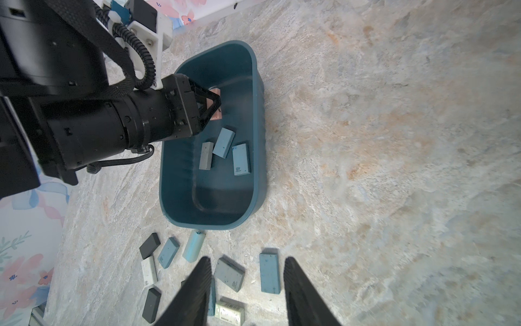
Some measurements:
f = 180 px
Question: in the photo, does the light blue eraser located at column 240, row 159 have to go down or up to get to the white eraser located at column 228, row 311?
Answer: Down

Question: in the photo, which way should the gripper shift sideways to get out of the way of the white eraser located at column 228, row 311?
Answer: Right

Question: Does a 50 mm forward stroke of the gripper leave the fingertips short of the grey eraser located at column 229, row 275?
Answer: Yes

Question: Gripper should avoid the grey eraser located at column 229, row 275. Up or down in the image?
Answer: Up

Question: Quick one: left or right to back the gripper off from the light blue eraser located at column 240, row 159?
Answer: Right

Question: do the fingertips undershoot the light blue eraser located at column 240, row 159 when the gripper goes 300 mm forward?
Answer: No

